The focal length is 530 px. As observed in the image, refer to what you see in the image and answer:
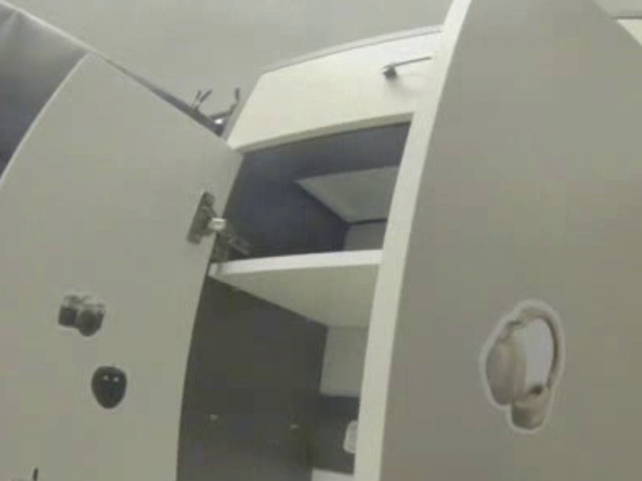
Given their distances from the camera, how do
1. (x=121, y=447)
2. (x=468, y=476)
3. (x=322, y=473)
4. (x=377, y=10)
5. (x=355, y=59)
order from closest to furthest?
(x=468, y=476) < (x=121, y=447) < (x=355, y=59) < (x=322, y=473) < (x=377, y=10)

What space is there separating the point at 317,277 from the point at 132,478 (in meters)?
0.27

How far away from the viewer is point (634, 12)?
44.1cm

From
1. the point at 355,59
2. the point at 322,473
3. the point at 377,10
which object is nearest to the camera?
the point at 355,59

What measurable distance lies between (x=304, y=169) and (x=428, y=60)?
196 mm

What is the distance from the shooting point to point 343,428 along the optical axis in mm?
677

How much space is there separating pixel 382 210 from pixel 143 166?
0.37 m

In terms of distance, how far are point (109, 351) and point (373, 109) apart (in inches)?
13.41

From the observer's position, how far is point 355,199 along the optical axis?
70.0 centimetres

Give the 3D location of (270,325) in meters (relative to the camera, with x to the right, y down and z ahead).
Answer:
(-0.063, 0.113, 0.636)

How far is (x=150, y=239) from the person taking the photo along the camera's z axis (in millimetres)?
468

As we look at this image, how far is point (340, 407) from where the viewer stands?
2.268ft

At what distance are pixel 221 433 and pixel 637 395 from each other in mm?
460

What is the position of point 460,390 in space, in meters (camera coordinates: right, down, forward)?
(0.044, 0.054, 0.154)

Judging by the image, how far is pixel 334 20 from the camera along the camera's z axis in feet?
5.30

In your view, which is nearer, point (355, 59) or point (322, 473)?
point (355, 59)

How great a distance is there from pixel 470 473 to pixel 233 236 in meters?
0.46

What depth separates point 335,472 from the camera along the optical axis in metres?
0.66

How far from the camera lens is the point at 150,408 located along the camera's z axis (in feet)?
1.46

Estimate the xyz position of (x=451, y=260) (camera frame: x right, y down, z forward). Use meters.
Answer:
(0.043, 0.008, 0.169)

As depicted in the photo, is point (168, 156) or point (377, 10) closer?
point (168, 156)

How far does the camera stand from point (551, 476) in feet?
0.52

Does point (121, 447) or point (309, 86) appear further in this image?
point (309, 86)
